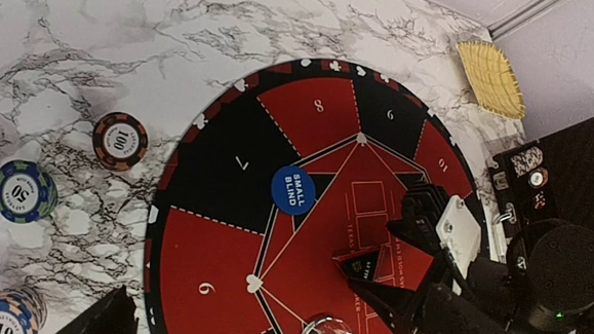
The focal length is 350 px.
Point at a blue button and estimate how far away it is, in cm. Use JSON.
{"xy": [292, 185], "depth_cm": 33.3}
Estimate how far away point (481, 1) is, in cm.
64.2
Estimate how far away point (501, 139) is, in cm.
56.5
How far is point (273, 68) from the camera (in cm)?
37.2
